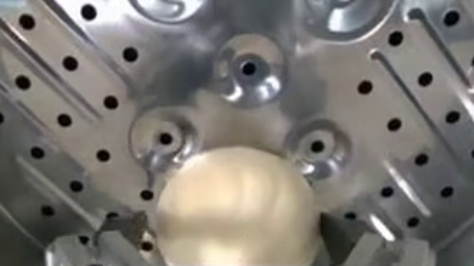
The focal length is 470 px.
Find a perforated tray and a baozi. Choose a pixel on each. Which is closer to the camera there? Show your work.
Perforated tray: at (235, 5), depth ≈ 19.7 cm
Baozi: at (231, 209), depth ≈ 22.6 cm
Compare the depths: 19.7 < 22.6
Closer: perforated tray
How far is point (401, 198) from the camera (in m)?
0.23
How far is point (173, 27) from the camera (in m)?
0.20
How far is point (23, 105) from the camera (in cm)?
21.5
